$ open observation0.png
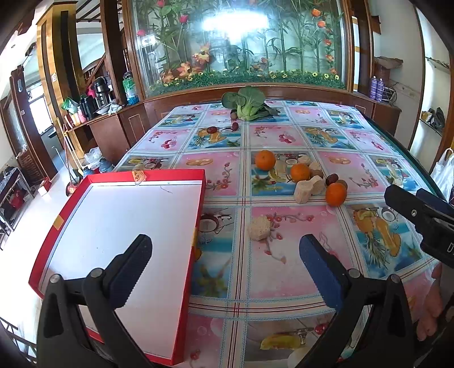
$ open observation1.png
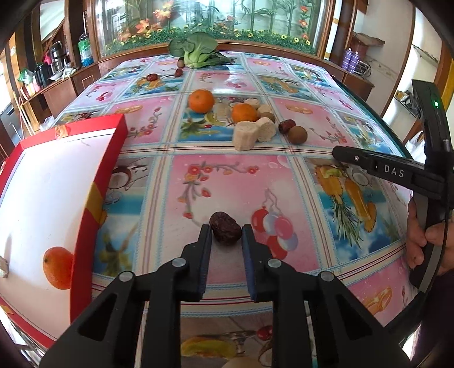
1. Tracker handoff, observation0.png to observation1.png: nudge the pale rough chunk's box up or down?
up
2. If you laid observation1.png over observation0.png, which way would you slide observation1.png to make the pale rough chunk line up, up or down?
down
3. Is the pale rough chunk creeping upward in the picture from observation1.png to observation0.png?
no
